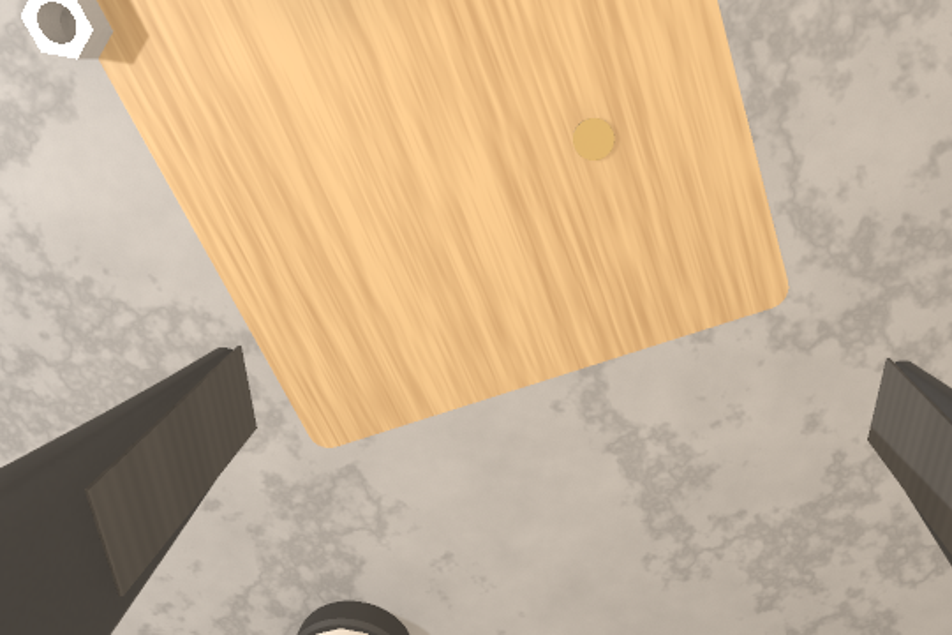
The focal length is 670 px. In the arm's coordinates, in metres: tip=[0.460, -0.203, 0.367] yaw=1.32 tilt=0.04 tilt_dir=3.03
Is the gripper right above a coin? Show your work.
Coin: at (593, 138)
Going straight down, the gripper lands at: (570, 160)
Gap right in the image ≈ 0.013 m
Gap up in the image ≈ 0.014 m
Image right, in the arm's axes = (cos(yaw), sin(yaw)) = (cos(1.32), sin(1.32)) = (0.248, 0.969)
Image up, in the arm's axes = (-sin(yaw), cos(yaw)) = (-0.969, 0.248)
Move = gap right × image right + gap up × image up = 0.013 × (0.248, 0.969) + 0.014 × (-0.969, 0.248) = (-0.010, 0.016) m
Goal = tip + move = (0.460, -0.203) + (-0.010, 0.016) = (0.450, -0.187) m
Length of the move = √((-0.010)² + 0.016²) = 0.019 m
Lined up (within 0.02 m)? 0.019 < 0.02, so yes
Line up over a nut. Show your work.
Nut: at (53, 34)
Going straight down, the gripper lands at: (570, 160)
Gap right in the image ≈ -0.280 m
Gap up in the image ≈ 0.061 m
Image right, in the arm's axes = (cos(yaw), sin(yaw)) = (cos(1.32), sin(1.32)) = (0.248, 0.969)
Image up, in the arm's axes = (-sin(yaw), cos(yaw)) = (-0.969, 0.248)
Move = gap right × image right + gap up × image up = -0.280 × (0.248, 0.969) + 0.061 × (-0.969, 0.248) = (-0.129, -0.256) m
Goal = tip + move = (0.460, -0.203) + (-0.129, -0.256) = (0.331, -0.459) m
Length of the move = √((-0.129)² + (-0.256)²) = 0.287 m
Already lined up (within 0.02 m)? 0.287 ≥ 0.02, so no
